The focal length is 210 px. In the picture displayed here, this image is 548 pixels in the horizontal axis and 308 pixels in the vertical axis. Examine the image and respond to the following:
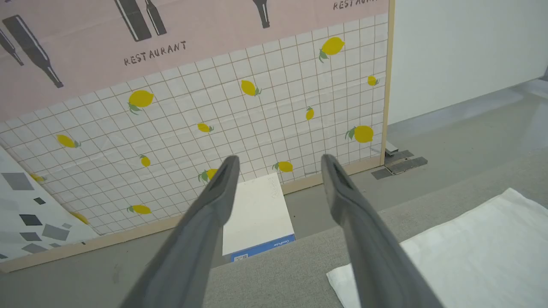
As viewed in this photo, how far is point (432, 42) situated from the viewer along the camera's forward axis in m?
0.874

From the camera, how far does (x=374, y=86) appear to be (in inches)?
29.02

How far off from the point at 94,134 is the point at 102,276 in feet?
1.942

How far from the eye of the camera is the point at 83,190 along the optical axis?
74.1 centimetres

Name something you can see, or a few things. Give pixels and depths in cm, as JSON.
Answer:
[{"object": "lemon-print wall", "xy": [257, 115], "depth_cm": 71.6}, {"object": "white box", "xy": [257, 209], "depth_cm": 72.8}]

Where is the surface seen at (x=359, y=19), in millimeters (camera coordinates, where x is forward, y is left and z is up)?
(617, -259, 378)

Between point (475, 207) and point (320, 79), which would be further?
point (320, 79)

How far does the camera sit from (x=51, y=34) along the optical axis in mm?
487

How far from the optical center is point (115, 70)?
22.15 inches

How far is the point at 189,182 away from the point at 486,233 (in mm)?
820

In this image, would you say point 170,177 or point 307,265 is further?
point 170,177

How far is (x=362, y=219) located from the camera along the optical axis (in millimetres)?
89

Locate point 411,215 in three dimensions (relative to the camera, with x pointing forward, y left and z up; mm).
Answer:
(359, -241, -119)

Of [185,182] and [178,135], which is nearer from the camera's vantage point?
[178,135]

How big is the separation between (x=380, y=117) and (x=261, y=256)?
0.694 meters

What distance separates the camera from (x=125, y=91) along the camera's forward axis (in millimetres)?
597

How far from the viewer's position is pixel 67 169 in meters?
0.686

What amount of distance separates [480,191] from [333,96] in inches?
18.77
